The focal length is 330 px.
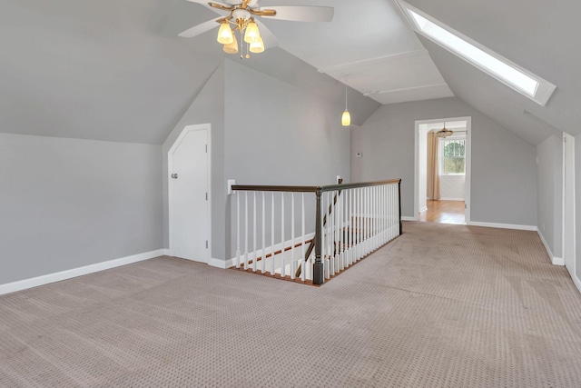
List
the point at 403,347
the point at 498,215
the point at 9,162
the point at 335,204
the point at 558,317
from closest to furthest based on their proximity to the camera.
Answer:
the point at 403,347
the point at 558,317
the point at 9,162
the point at 335,204
the point at 498,215

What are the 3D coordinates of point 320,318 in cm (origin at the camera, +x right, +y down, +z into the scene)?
(23, 95, 251)

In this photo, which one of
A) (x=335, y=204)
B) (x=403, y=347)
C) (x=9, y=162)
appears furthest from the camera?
(x=335, y=204)

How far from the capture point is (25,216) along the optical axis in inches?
127

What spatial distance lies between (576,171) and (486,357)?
7.45 ft

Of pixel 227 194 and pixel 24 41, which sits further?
pixel 227 194

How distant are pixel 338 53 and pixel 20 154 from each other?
3.70 m

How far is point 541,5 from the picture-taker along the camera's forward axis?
1.44m

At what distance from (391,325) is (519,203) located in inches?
208

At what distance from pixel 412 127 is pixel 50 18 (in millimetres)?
6493

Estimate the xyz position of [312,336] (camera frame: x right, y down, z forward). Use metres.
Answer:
(0.15, 0.97, 2.24)

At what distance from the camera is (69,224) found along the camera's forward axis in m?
3.54

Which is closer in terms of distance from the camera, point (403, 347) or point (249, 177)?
point (403, 347)

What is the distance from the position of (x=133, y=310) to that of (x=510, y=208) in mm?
6574

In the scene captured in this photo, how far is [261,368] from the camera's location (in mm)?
1890

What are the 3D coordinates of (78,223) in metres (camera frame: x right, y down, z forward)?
(-2.34, 0.32, 3.61)

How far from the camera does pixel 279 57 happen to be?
4.24 meters

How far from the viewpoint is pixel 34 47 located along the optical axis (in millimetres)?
2643

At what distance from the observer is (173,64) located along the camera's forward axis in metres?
3.52

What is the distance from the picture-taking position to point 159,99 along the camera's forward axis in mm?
3811

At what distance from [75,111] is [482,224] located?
695 cm

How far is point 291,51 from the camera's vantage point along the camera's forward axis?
13.9ft

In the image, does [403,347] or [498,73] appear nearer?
[403,347]
